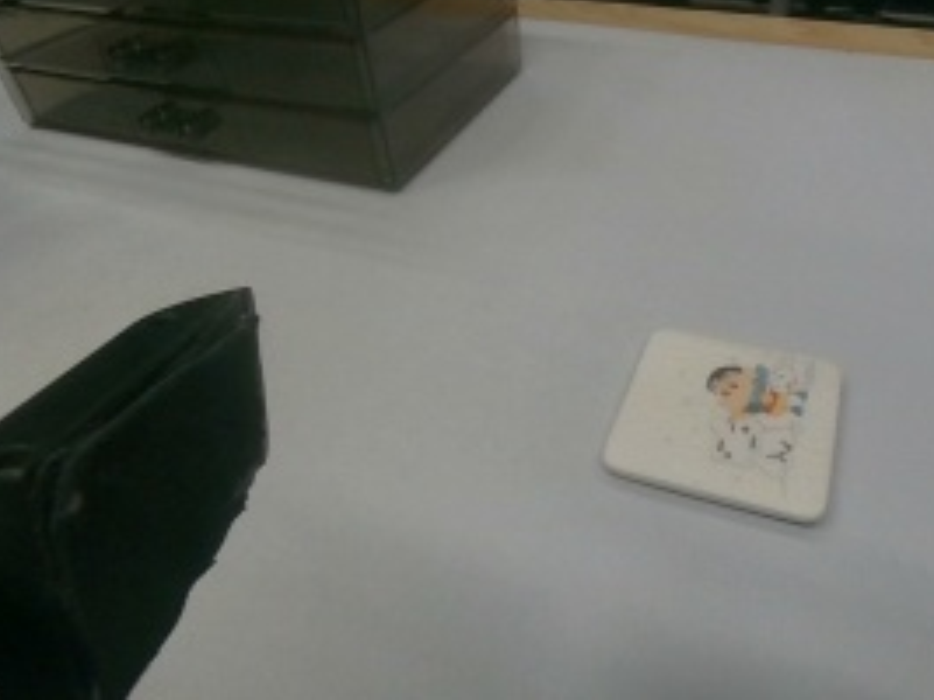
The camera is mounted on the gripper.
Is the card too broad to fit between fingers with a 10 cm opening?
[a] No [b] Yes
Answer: [a]
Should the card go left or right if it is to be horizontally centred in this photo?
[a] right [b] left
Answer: [b]
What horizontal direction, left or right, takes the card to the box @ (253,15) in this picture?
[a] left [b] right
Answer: [a]
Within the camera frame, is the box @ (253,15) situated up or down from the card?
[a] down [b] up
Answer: [b]
